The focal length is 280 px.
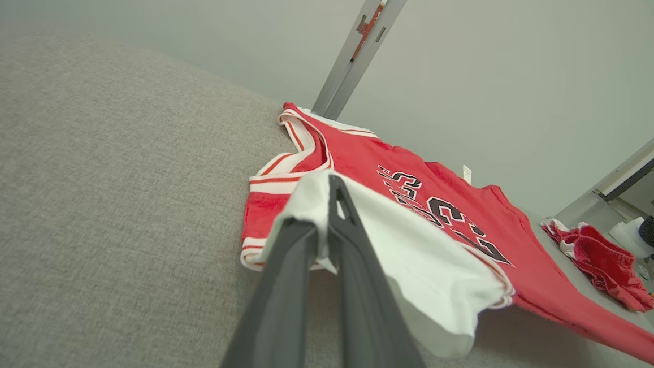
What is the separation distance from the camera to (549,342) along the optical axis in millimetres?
274

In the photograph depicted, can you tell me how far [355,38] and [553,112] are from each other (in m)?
0.61

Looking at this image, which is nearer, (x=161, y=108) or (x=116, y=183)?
(x=116, y=183)

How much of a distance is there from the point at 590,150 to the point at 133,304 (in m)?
1.21

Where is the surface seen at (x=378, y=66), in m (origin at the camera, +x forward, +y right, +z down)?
(0.667, 0.127, -0.290)

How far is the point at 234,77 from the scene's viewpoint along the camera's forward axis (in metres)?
0.66

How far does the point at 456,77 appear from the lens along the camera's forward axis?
69.6 centimetres

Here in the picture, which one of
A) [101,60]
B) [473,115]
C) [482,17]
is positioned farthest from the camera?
[473,115]

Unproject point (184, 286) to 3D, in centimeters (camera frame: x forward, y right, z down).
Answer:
(15.7, -8.3, 6.0)

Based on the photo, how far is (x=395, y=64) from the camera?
0.67 meters

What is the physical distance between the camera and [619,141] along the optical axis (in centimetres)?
85.8

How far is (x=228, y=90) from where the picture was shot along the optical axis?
1.153 ft

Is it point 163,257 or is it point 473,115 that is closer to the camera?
point 163,257

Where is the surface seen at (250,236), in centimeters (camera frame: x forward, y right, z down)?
(19.1, -5.3, 3.6)

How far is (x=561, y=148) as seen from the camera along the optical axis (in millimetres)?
863

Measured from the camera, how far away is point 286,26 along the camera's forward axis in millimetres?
593

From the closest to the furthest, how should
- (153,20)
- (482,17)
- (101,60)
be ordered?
(101,60)
(153,20)
(482,17)

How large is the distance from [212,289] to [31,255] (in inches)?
3.73

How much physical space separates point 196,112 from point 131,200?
0.427 feet

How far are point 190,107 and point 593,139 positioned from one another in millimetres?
1128

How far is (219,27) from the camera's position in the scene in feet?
1.90

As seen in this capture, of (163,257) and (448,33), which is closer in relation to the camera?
(163,257)

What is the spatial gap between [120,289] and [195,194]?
79 mm
